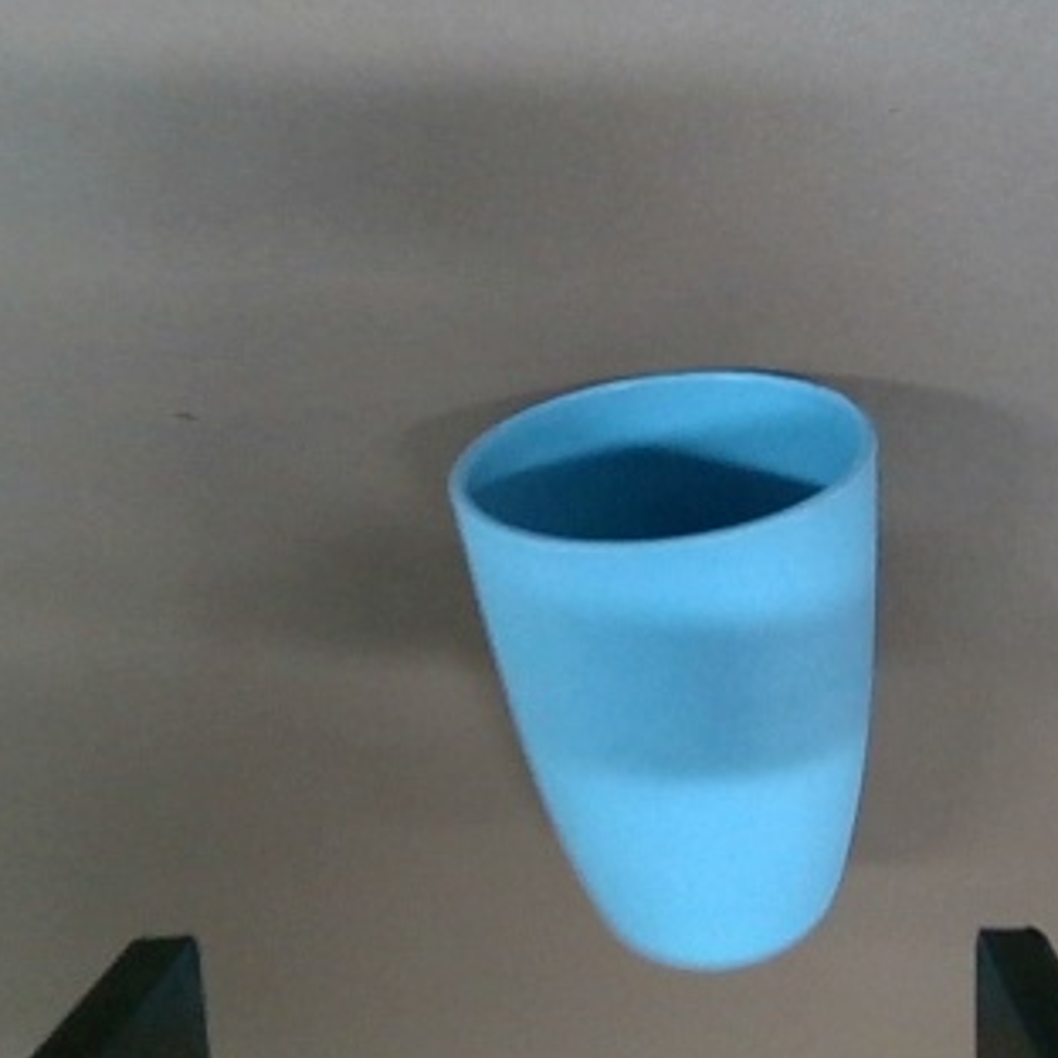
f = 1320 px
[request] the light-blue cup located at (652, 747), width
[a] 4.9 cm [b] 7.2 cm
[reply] [b]
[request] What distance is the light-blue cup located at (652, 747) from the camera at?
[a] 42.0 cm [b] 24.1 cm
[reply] [b]
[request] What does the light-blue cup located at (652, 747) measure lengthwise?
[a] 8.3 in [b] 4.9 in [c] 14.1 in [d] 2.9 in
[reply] [b]
